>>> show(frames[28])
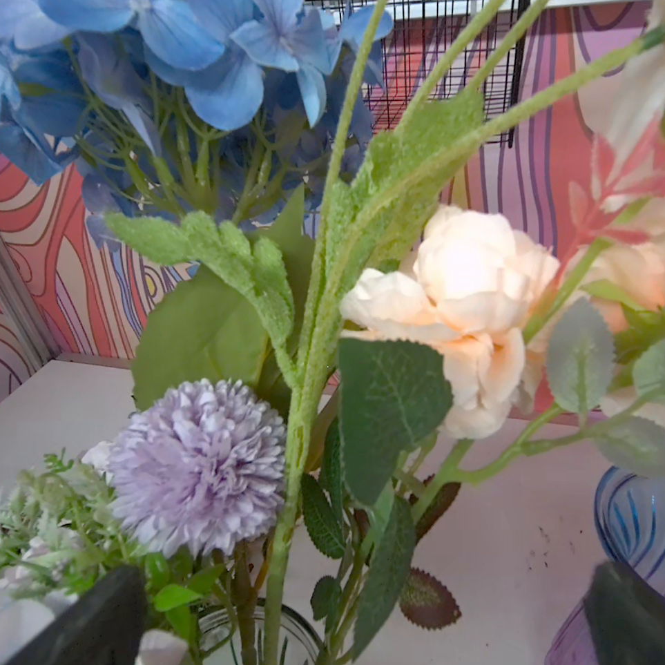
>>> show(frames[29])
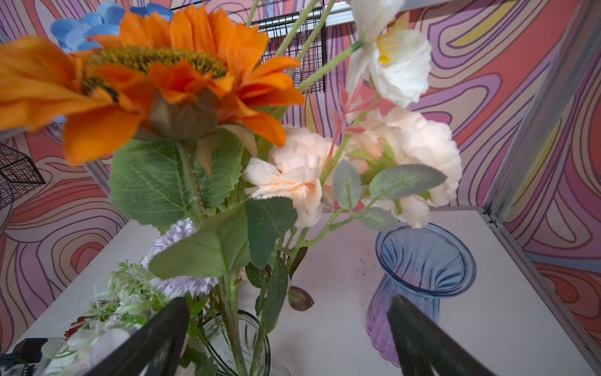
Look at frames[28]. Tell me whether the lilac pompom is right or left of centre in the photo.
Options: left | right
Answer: left
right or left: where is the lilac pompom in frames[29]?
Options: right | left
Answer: left
